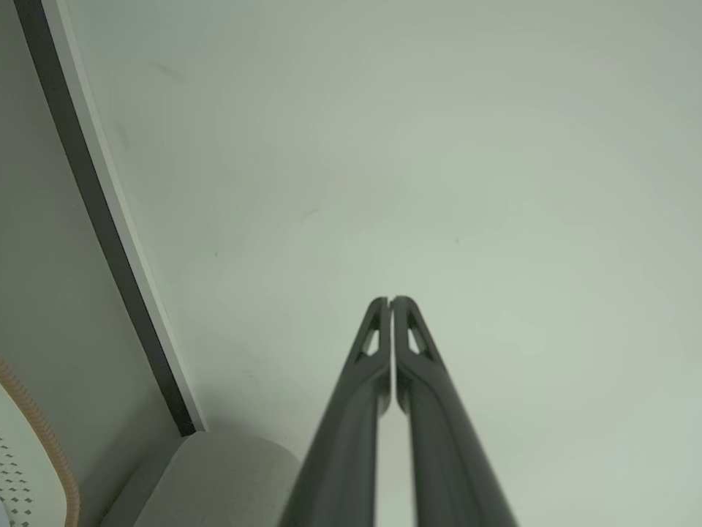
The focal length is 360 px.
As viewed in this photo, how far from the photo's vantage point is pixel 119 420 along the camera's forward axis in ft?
2.203

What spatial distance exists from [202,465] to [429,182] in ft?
2.115

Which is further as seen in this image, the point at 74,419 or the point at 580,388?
the point at 580,388

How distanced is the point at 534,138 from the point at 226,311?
1.963 feet

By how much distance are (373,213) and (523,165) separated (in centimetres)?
23.8

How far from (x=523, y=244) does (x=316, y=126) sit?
14.70 inches

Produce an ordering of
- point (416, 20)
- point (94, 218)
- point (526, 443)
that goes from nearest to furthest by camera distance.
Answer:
point (416, 20), point (94, 218), point (526, 443)

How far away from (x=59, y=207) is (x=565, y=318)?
0.852m

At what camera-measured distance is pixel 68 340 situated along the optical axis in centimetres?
57.4

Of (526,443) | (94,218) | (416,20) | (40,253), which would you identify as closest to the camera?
(416,20)

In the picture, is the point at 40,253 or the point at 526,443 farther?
the point at 526,443

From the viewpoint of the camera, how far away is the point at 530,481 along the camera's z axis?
81.0 centimetres

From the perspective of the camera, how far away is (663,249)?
0.539 meters

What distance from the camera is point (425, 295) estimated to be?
2.052 feet

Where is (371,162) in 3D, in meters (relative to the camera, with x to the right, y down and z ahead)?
(0.031, -0.151, 0.539)

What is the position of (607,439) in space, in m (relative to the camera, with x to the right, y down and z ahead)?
(0.576, 0.396, 0.722)

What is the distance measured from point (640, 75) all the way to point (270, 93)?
50.9 cm

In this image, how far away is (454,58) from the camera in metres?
0.470

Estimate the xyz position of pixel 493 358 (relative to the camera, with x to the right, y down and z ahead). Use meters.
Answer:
(0.279, 0.186, 0.671)

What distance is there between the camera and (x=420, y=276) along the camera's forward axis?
24.08 inches

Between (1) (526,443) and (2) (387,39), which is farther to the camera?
(1) (526,443)

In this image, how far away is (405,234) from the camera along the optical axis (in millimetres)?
583

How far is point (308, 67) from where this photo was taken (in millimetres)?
495
